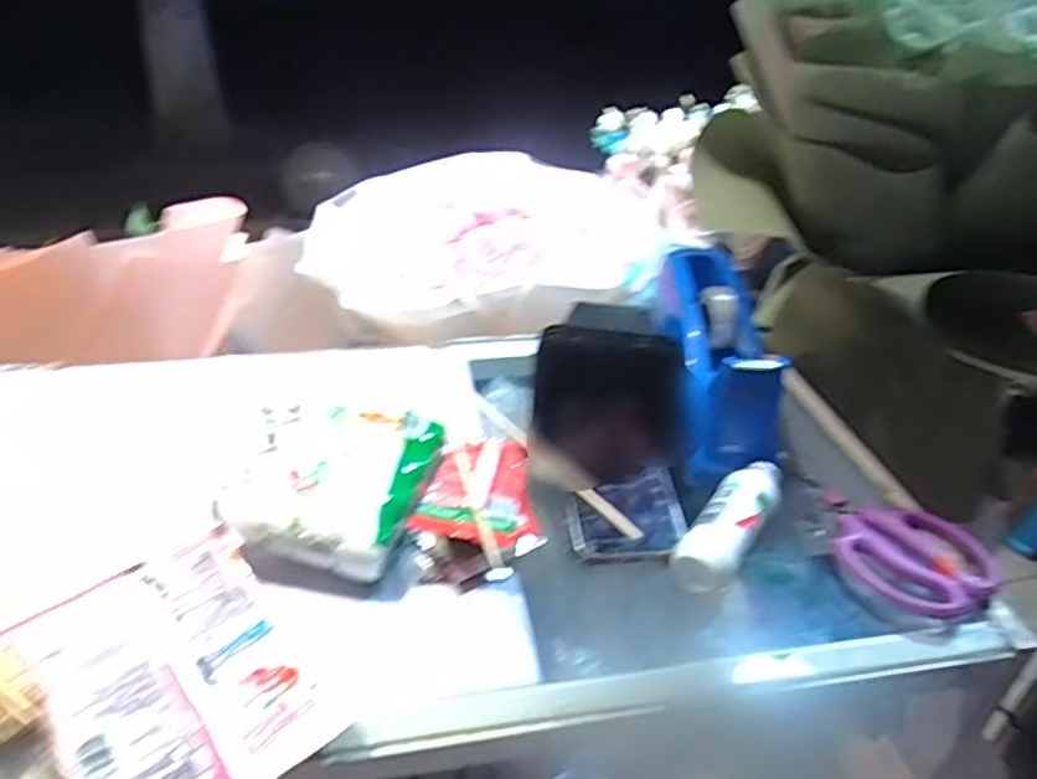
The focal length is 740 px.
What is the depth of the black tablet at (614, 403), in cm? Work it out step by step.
Edge pixels: (597, 328), (597, 485)
Physical span across the line of sight ≈ 11.3 cm
Span in pixels = 485 - 328 = 157 px
Depth = focal length · physical span / span in pixels = 740 · 11.3 / 157 = 53.3 cm
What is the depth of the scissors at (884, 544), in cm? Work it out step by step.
Edge pixels: (797, 522), (1000, 583)
Physical span across the line of sight ≈ 14.5 cm
Span in pixels = √((1000 - 797)² + (583 - 522)²) = 212 px
Depth = focal length · physical span / span in pixels = 740 · 14.5 / 212 = 50.6 cm
